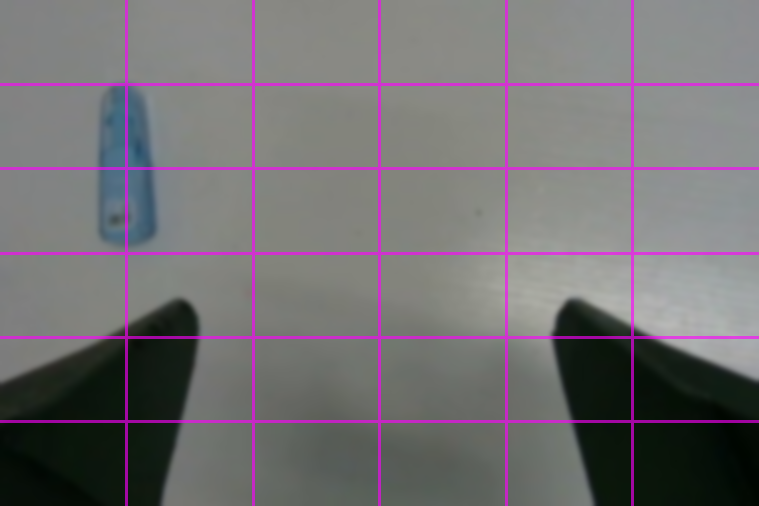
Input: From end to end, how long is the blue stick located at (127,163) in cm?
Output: around 8.4 centimetres
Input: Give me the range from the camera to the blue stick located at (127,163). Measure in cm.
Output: around 29.1 centimetres
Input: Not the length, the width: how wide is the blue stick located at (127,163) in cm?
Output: around 2.6 centimetres
